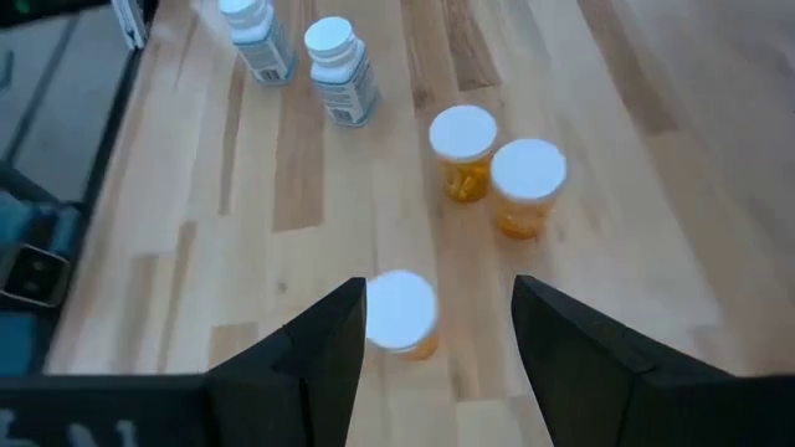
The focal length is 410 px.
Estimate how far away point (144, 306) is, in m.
0.332
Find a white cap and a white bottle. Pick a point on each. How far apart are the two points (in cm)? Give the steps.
White cap: pixel (462, 134), depth ≈ 27.2 cm
White bottle: pixel (340, 73), depth ≈ 32.8 cm
Difference across the image ≈ 11.0 cm
Depth difference = 32.8 - 27.2 = 5.6 cm
Straight-line distance = sqrt(difference across the image^2 + depth difference^2) = sqrt(11.0^2 + 5.6^2) = 12.3 cm
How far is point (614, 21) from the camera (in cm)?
38.2
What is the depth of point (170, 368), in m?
0.305
